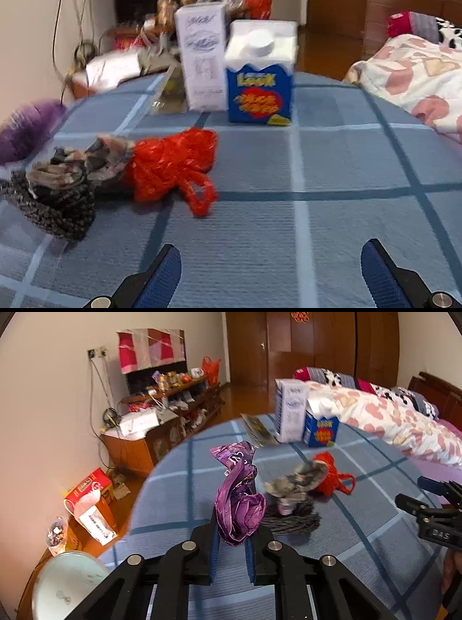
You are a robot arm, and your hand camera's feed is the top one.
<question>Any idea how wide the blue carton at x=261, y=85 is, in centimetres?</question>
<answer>~7 centimetres</answer>
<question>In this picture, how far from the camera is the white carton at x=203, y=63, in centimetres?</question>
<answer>~31 centimetres</answer>
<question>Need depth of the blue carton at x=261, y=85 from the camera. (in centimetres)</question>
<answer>~30 centimetres</answer>
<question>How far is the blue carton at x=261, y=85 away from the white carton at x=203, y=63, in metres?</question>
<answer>~0.08 metres</answer>
